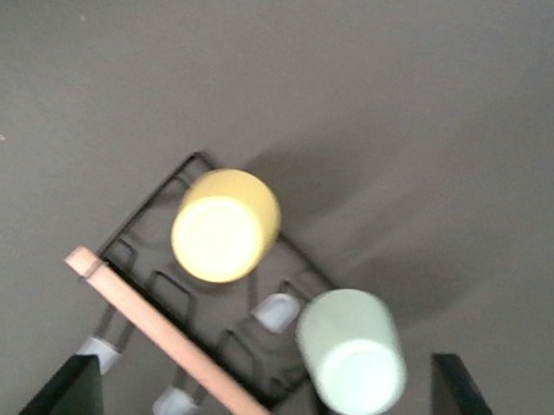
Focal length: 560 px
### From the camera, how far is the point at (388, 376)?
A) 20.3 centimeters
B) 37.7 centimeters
B

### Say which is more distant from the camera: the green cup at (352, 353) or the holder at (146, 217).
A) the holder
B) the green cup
A

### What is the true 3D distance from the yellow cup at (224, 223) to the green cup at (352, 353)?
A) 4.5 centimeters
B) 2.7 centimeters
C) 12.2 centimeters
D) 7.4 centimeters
C

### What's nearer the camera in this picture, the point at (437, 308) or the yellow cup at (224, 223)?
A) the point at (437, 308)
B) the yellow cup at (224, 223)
B

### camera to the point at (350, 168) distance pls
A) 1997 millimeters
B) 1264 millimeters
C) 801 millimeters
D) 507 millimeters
D

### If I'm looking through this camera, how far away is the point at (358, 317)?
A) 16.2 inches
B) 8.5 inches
A

